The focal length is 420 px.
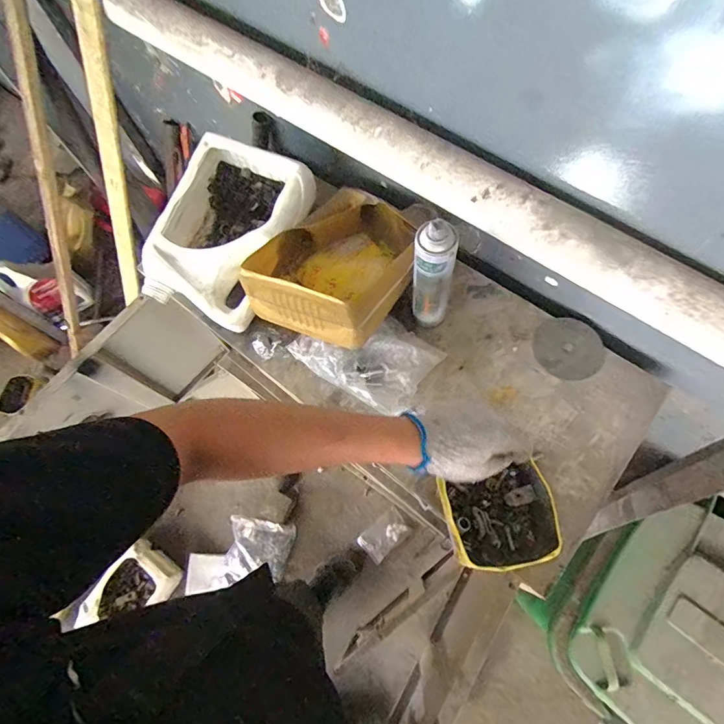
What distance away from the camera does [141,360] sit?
91.8 cm

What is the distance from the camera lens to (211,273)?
677mm

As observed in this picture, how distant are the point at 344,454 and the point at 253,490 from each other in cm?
103.5

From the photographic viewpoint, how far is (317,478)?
1333mm

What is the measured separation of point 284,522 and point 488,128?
1.174 meters

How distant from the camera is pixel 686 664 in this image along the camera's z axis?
67.3 cm

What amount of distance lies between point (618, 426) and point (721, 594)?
36.0cm

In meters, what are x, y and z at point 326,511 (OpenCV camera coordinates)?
(-0.110, 0.462, 1.314)

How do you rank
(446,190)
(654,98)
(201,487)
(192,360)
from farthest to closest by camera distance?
(201,487)
(192,360)
(446,190)
(654,98)

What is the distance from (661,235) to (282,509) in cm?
119.6

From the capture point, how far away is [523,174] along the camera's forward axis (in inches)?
21.46

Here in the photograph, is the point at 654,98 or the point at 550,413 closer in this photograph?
the point at 654,98

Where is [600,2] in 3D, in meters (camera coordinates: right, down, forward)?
(0.214, -0.322, 0.376)

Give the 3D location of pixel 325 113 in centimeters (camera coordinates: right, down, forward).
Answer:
(-5.1, -35.1, 59.4)

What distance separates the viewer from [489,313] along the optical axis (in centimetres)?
69.1

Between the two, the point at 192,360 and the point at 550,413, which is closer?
the point at 550,413

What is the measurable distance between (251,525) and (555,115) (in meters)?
1.237

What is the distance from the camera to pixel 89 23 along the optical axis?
78.0cm

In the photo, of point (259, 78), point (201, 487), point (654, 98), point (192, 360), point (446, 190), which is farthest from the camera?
point (201, 487)

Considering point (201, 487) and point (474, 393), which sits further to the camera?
point (201, 487)

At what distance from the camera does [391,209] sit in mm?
723

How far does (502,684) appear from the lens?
1.143 metres

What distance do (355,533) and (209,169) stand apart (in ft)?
3.437
